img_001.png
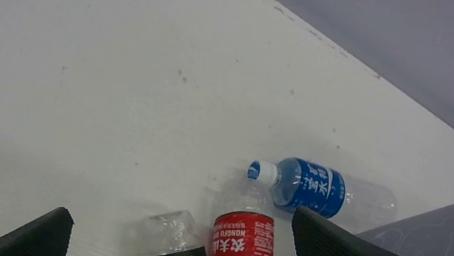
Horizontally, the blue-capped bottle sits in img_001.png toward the right.
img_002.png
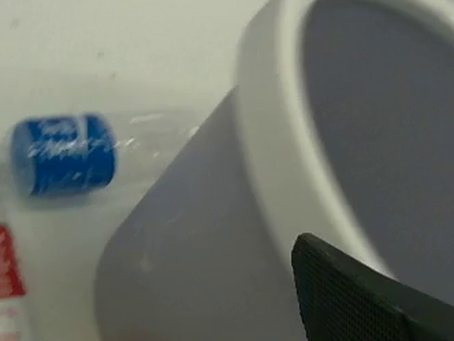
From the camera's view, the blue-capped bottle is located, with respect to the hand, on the left.
